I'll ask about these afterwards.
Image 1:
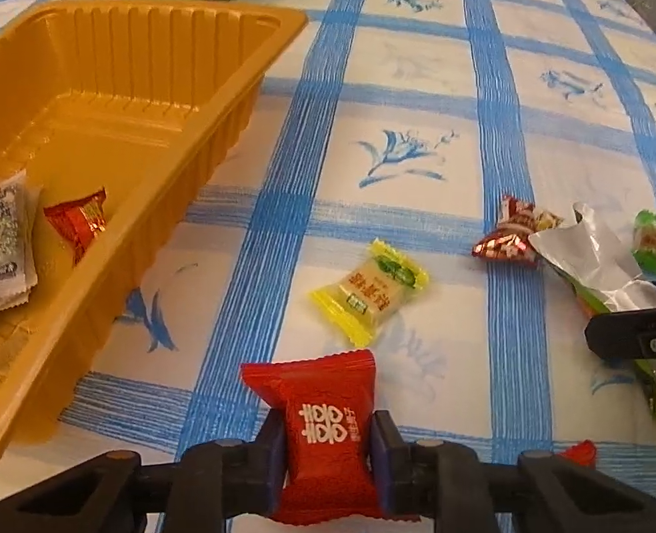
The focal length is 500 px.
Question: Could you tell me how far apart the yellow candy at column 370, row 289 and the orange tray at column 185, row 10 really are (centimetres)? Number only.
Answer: 19.8

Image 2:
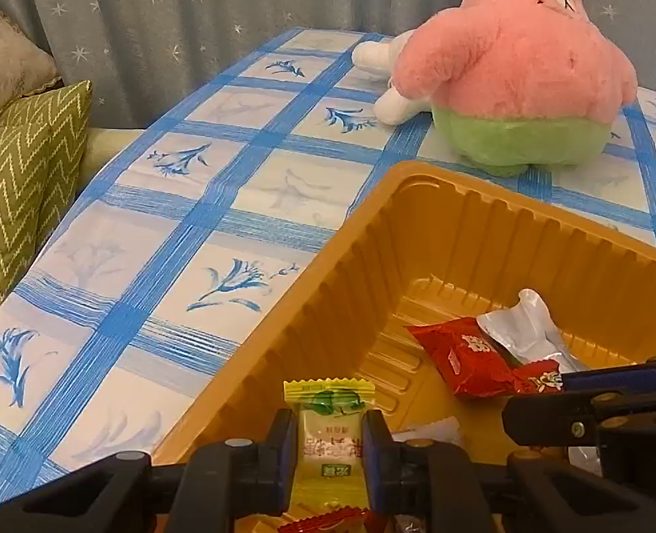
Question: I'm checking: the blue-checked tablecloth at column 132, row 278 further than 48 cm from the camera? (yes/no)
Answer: No.

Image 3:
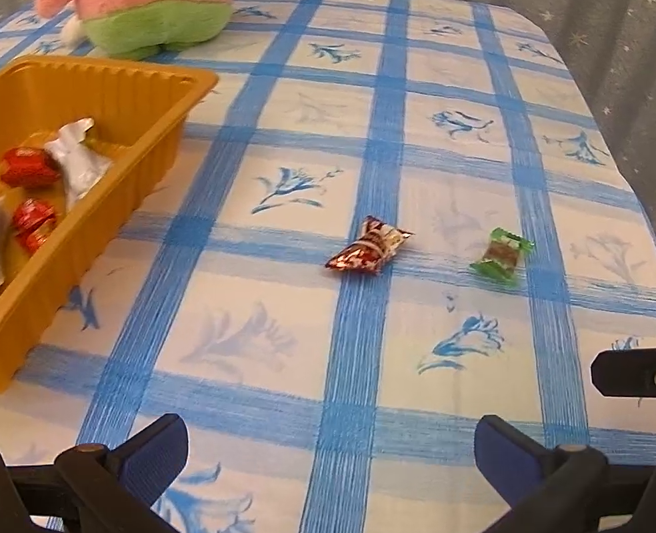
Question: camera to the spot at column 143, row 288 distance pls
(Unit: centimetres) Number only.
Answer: 27.7

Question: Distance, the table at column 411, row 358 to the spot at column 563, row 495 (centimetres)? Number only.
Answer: 18.6

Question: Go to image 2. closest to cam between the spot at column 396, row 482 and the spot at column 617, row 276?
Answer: spot at column 396, row 482

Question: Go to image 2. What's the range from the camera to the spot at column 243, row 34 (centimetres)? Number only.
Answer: 76.2

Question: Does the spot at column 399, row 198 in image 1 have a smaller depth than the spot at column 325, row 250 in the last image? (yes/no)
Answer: Yes.

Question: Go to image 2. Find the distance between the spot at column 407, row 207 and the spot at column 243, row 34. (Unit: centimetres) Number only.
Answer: 62.5

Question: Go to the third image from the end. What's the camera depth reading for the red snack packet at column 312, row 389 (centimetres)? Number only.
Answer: 14.8

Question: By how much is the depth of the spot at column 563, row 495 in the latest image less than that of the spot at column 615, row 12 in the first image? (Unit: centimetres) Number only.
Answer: 36.7

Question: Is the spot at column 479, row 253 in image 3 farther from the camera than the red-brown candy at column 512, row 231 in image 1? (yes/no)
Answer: Yes.

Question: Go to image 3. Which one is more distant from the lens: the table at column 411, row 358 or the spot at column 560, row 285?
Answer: spot at column 560, row 285

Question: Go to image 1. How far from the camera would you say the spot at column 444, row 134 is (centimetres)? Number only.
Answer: 28.1

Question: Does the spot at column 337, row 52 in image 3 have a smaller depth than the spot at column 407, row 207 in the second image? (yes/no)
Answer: No.

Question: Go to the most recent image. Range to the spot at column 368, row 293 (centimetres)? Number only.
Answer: 28.3

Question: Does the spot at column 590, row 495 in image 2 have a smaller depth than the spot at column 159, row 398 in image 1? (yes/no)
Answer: Yes.

